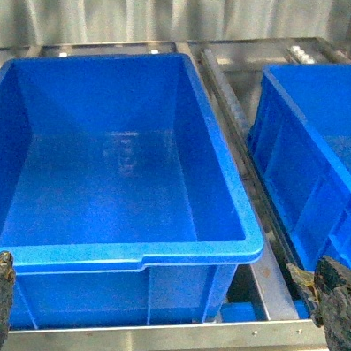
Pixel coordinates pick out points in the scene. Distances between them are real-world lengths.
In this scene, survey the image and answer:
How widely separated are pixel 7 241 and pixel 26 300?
0.18 metres

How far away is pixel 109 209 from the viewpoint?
58.6 cm

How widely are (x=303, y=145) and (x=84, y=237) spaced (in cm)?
34.5

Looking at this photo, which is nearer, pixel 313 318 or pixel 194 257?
pixel 313 318

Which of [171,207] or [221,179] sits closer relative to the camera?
[221,179]

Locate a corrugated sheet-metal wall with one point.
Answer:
(99, 5)

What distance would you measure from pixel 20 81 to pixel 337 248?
2.040 feet

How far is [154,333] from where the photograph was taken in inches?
15.35

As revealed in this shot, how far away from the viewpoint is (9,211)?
0.56 m

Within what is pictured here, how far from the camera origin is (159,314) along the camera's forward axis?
40.6 centimetres

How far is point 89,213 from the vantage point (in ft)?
1.88

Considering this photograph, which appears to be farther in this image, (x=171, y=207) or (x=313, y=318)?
(x=171, y=207)

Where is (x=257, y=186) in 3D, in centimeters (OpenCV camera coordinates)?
(13.4, 1.8, 60.8)

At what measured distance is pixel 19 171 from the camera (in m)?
0.63

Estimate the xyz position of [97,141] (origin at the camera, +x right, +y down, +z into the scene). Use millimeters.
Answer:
(-167, -72, 745)

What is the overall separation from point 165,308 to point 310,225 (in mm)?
224

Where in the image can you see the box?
(72, 254)

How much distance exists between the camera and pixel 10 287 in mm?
96

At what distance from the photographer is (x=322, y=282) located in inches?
3.85
